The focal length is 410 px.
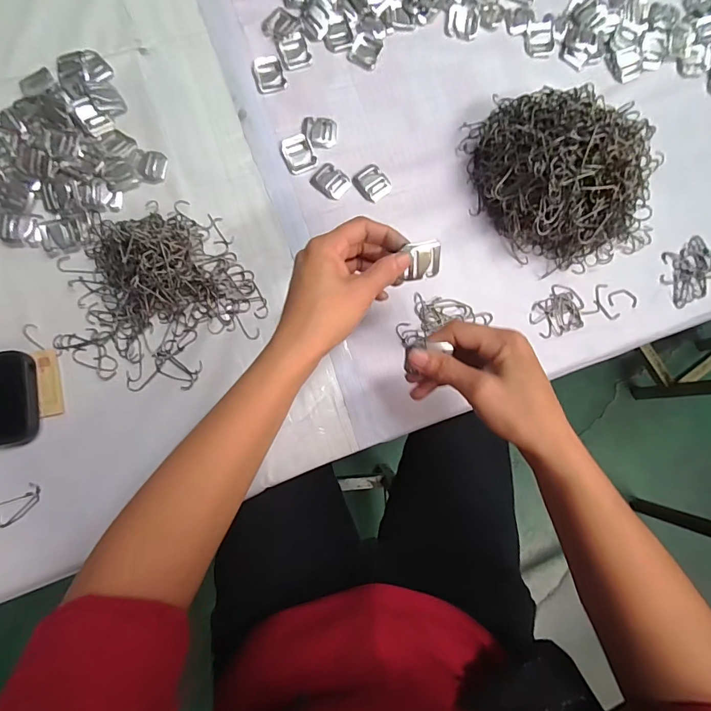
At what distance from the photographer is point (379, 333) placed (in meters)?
0.404

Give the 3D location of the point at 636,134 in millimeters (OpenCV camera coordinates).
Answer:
(240, -189, 348)

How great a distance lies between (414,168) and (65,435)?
42.6 centimetres

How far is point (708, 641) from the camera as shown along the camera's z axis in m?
0.261

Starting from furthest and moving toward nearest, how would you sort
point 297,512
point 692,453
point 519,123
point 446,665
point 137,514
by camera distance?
point 692,453 → point 297,512 → point 519,123 → point 446,665 → point 137,514

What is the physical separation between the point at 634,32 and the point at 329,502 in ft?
2.160

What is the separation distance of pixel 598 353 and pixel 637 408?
1.049 m

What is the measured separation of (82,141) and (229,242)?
17.0cm

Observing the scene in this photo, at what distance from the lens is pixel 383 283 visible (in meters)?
0.295

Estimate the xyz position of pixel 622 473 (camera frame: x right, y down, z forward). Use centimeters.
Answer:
(80.8, 35.6, 123.2)

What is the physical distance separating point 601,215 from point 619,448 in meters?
1.127

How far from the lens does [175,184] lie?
0.405 m

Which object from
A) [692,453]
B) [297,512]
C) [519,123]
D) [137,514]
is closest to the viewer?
[137,514]

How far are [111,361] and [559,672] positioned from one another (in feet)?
1.535

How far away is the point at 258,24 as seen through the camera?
0.432 metres

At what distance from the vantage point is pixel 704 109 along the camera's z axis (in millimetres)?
474

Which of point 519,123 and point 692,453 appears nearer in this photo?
point 519,123

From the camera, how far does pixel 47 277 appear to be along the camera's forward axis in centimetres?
38.2

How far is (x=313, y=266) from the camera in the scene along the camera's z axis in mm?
273

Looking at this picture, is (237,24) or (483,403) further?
(237,24)

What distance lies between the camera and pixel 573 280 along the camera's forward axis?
432 millimetres

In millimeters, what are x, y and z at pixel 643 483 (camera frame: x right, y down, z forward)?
(866, 384, 1227)

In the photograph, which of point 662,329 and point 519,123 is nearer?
point 519,123
